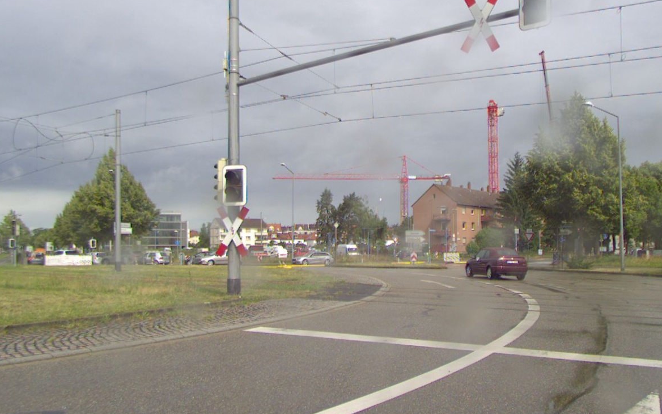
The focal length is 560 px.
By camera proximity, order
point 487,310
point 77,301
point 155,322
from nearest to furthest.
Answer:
point 155,322 < point 77,301 < point 487,310

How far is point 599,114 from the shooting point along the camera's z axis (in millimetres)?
39954

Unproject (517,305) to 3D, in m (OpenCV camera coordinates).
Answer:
(4.25, 2.16, 12.63)

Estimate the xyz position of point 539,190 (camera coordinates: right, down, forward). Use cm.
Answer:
(1489, -113, 3991)

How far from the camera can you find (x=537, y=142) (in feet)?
135

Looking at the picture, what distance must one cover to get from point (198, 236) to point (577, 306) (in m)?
9.09

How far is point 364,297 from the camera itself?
14.1 metres

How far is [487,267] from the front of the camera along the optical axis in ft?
82.6

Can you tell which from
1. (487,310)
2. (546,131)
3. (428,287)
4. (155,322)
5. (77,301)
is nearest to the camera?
(155,322)

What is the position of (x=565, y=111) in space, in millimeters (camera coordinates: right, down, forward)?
(17013, -6606, 40798)

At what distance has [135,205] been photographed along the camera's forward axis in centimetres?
7624

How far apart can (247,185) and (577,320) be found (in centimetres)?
812

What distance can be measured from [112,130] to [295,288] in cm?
1996

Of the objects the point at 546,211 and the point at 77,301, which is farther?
the point at 546,211

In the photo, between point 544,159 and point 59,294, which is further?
point 544,159

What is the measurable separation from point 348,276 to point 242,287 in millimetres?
5761

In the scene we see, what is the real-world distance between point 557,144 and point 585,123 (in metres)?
2.48

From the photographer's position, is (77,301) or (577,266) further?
(577,266)

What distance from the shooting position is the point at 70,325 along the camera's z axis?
9035mm

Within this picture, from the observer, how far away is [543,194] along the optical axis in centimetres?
4219

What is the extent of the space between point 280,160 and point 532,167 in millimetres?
31124

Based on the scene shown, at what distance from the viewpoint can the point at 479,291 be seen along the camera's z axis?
15870 mm

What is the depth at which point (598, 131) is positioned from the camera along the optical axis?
39.5m
